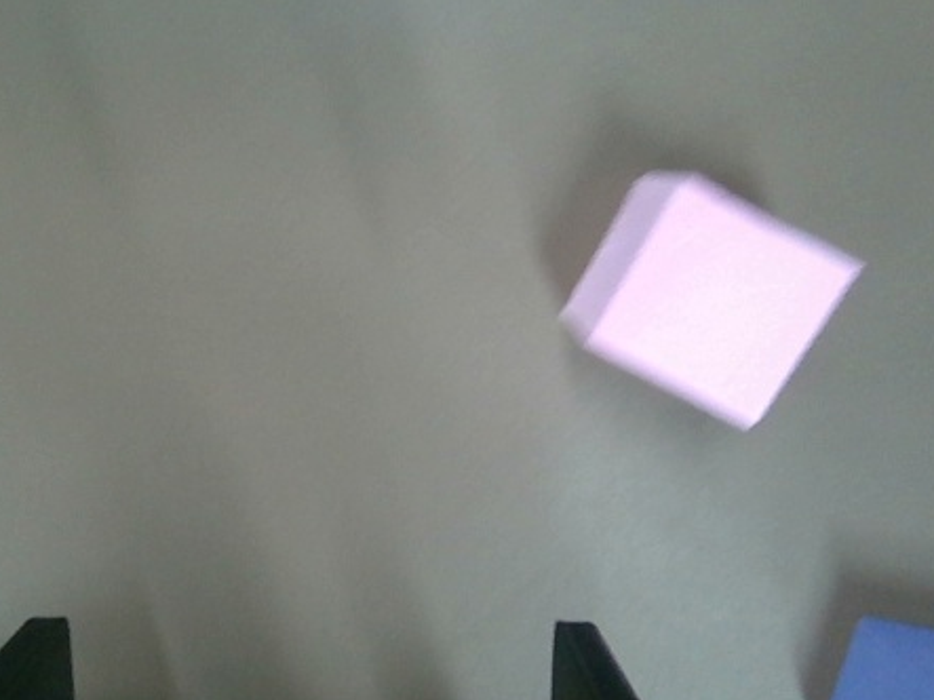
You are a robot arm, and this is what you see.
To start with the rightmost of the two items in the image, which should the arm pick up, the blue block @ [907, 671] or the pink block @ [705, 296]?
=> the blue block
Counting items across the picture from one side, which side, left or right, should you count from for the blue block @ [907, 671] to be counted before the pink block @ [705, 296]?
=> right
